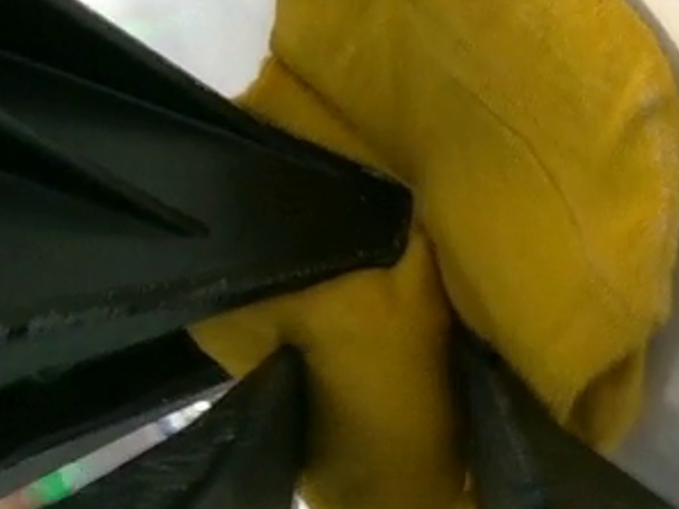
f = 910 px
- the spot at pixel (1,404) camera distance: 15 cm
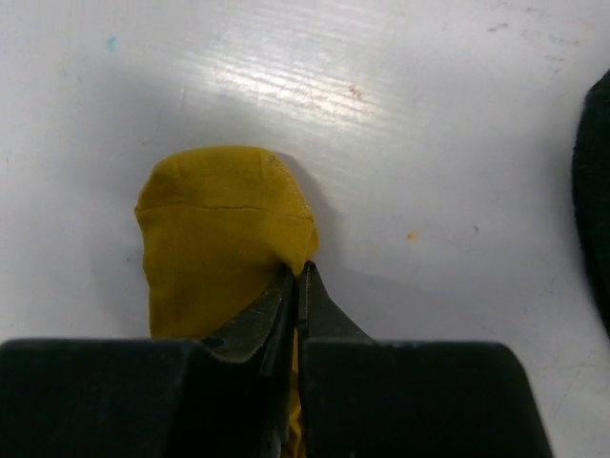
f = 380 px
- the spot at pixel (454,160) camera distance: 13 cm
